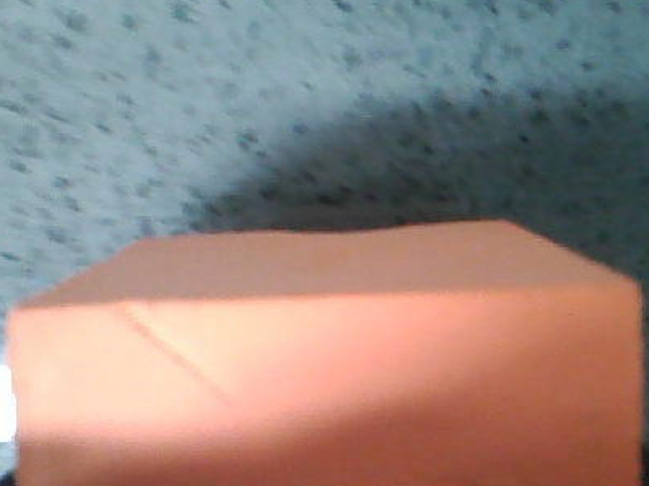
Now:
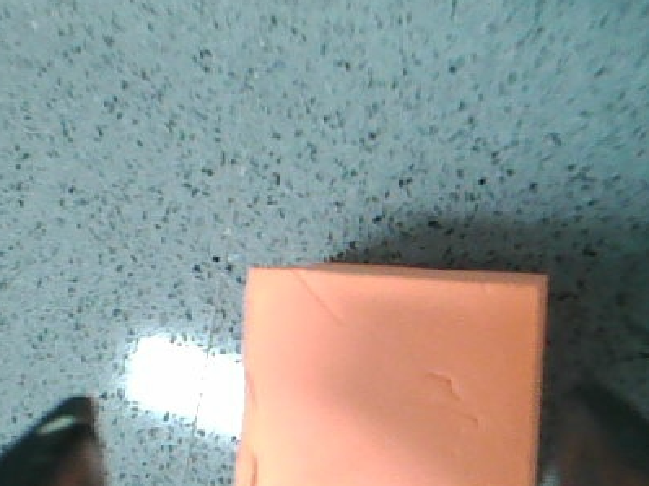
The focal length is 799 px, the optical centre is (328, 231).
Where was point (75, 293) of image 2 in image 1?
out of view
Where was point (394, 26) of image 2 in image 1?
out of view
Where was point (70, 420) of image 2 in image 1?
on the gripper
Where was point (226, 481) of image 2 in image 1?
out of view
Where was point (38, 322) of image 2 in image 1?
out of view
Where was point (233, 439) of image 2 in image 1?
out of view
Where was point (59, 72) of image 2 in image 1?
out of view
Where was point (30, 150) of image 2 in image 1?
out of view
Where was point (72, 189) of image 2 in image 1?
out of view
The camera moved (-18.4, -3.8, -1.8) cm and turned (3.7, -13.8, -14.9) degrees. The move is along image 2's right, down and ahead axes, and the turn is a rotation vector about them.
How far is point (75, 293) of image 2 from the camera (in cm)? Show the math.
Match in image 1: out of view, so can't triangulate
Depth by eye: about 25.2 cm
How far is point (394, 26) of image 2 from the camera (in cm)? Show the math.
Match in image 1: out of view, so can't triangulate
Depth by eye: about 22.4 cm
